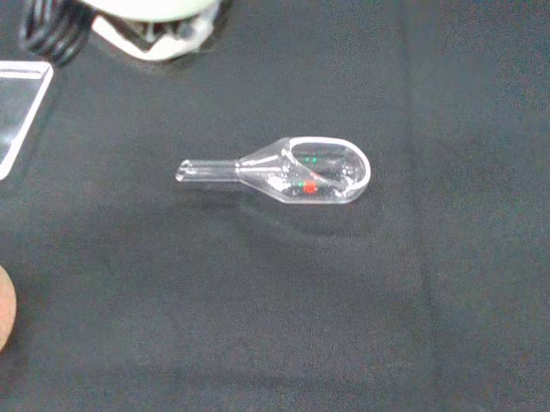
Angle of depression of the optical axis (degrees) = 56
